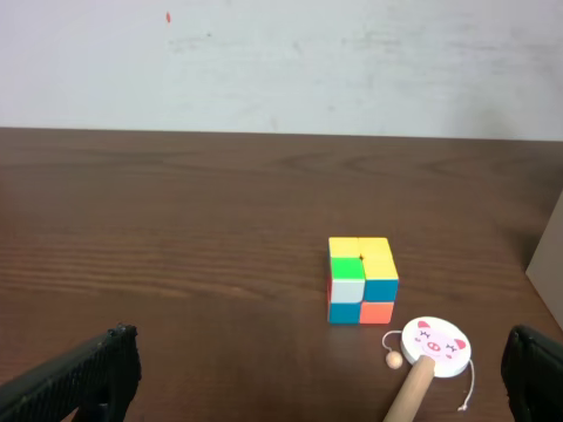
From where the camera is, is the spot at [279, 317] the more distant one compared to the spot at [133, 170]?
no
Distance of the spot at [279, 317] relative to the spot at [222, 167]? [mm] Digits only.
273
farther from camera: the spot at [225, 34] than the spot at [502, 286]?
yes
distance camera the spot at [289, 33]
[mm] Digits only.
536
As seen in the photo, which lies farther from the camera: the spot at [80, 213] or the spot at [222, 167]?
spot at [222, 167]
